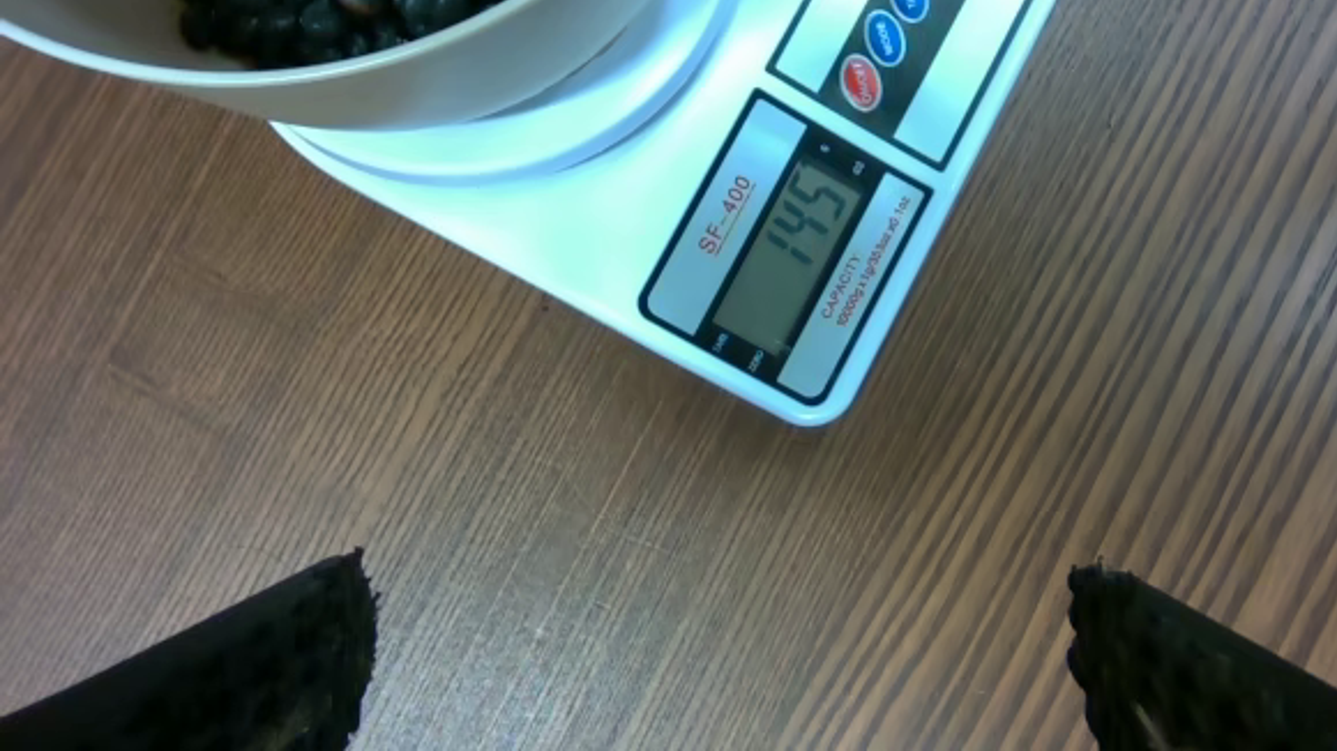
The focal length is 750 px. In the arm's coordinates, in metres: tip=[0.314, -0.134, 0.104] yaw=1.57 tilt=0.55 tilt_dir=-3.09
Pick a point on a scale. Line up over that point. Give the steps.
Scale: pixel (807, 224)
Spot straight below the gripper: (749, 496)
Offset right in the image ≈ 0.015 m
Offset up in the image ≈ 0.074 m
Image right, in the arm's axes = (cos(yaw), sin(yaw)) = (cos(1.57), sin(1.57)) = (0.001, 1.000)
Image up, in the arm's axes = (-sin(yaw), cos(yaw)) = (-1.000, 0.001)
Move = offset right · image right + offset up · image up = 0.015 · (0.001, 1.000) + 0.074 · (-1.000, 0.001) = (-0.074, 0.015) m
New position = tip + move = (0.314, -0.134) + (-0.074, 0.015) = (0.240, -0.119) m
Distance to move = √((-0.074)² + 0.015²) = 0.076 m
Lined up before moving (within 0.02 m)? 0.076 ≥ 0.02, so no
